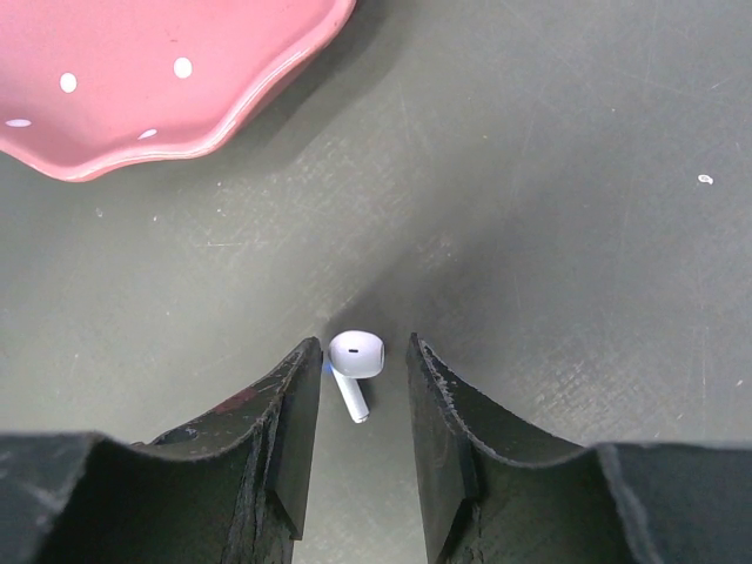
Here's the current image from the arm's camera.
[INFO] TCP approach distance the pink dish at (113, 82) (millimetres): 70
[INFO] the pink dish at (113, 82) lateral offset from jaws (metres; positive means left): +0.084
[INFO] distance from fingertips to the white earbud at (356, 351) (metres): 0.004
